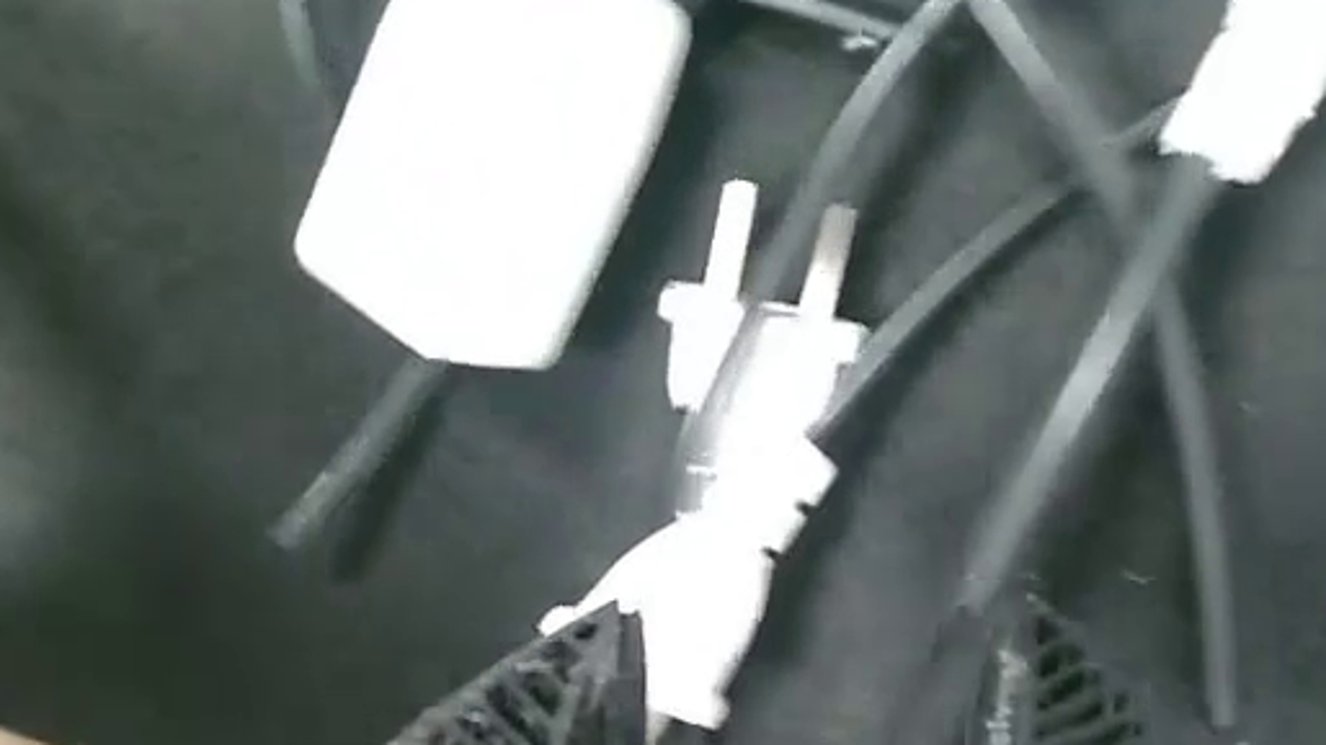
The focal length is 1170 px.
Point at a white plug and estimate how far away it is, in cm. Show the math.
Position in the image: (494, 143)
Opposite edges: (366, 53), (641, 171)
Apparent size = √((641 − 366)² + (171 − 53)²) = 299 px
Actual size ≈ 3.6 cm
Depth = focal length × actual size ÷ apparent size = 1170 × 3.6 ÷ 299 = 14.1 cm
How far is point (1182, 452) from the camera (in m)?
0.151
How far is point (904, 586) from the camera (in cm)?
16.3
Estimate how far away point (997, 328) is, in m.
0.153
